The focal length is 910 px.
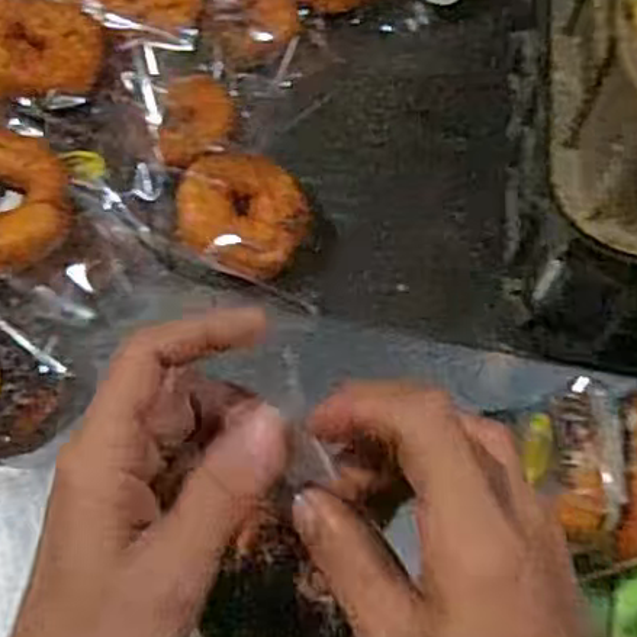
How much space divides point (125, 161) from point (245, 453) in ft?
1.163

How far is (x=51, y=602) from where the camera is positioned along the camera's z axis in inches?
11.46

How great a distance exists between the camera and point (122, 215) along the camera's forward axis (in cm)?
59.9

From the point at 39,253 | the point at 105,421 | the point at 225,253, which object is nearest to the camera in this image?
the point at 105,421

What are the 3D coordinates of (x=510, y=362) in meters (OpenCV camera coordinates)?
(0.132, 0.029, 0.653)

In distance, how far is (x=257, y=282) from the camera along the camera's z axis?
638mm

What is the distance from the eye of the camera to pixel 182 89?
0.673m

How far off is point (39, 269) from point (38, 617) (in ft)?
1.044

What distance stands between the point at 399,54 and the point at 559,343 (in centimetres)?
27.9

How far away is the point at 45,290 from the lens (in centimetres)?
57.4

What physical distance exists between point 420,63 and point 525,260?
21.5 cm

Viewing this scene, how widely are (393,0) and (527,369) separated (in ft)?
1.107

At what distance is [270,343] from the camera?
0.639m

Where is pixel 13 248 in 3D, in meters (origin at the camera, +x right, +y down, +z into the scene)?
(-0.193, -0.044, 0.564)

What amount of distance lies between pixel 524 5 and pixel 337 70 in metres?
0.171

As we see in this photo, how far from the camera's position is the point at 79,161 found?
58.4 centimetres

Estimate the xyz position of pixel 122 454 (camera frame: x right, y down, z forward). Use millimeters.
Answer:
(-64, 44, 298)

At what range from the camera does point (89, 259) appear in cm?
58.3

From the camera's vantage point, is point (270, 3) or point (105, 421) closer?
point (105, 421)

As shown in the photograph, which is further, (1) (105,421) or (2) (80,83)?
(2) (80,83)

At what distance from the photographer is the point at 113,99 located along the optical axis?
0.615 m

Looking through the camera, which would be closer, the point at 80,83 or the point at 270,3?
the point at 80,83

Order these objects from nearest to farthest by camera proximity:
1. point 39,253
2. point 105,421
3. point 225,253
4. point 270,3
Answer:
point 105,421, point 39,253, point 225,253, point 270,3
